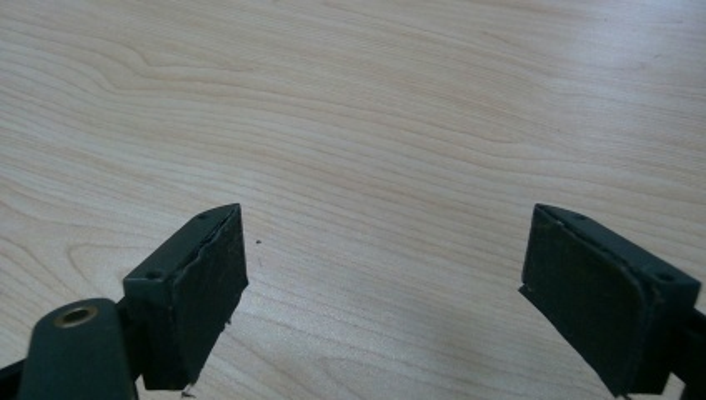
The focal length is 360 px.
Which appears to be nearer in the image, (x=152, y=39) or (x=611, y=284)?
(x=611, y=284)

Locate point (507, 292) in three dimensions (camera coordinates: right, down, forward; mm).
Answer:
(58, 35, 135)

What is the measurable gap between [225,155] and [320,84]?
0.230 ft

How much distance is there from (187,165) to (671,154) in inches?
9.23

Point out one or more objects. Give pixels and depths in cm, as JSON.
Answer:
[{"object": "bench", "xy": [350, 109], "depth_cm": 19.5}]

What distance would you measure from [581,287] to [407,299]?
68 mm

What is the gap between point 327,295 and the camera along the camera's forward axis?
0.136m

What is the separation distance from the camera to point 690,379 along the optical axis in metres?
0.061

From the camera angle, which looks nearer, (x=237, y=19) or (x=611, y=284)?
(x=611, y=284)

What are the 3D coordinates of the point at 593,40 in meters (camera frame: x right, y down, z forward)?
(0.155, -0.102, 0.230)

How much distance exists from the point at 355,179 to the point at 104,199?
0.115 m

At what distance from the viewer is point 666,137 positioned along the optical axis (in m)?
0.181

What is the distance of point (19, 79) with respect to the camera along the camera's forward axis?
215 millimetres

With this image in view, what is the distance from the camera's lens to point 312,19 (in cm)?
24.9

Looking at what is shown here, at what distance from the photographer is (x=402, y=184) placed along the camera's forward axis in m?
0.166

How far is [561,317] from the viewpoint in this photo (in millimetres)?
82

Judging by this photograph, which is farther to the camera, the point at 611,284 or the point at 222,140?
the point at 222,140

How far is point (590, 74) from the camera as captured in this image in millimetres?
210
